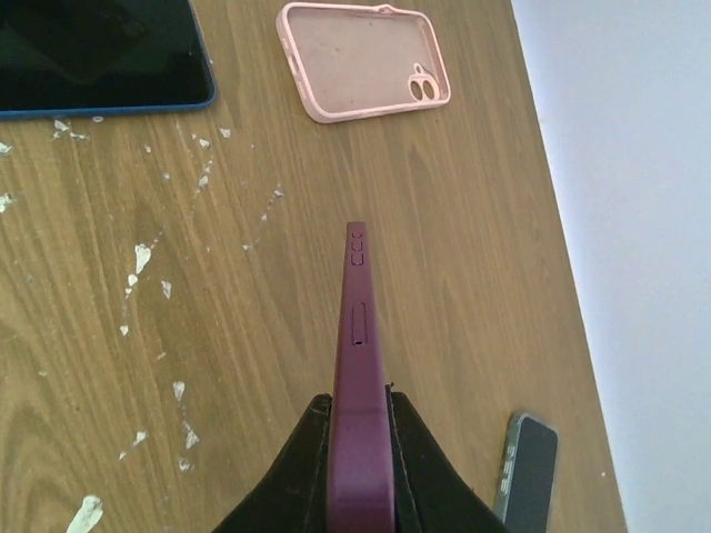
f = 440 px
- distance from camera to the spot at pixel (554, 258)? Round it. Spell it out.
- Forty-seven centimetres.
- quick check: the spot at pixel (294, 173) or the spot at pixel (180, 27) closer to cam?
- The spot at pixel (180, 27).
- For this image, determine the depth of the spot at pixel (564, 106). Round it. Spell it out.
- Forty-nine centimetres.
